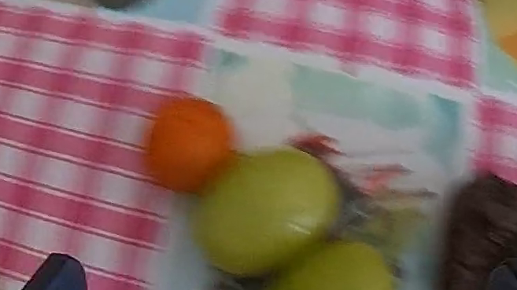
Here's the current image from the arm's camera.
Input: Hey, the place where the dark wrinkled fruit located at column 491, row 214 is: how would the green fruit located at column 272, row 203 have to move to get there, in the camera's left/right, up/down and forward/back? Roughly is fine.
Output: Right: 81 millimeters / down: 9 millimeters / forward: 12 millimeters.
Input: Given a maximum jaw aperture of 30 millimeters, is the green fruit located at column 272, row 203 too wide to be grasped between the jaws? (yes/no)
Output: Yes.
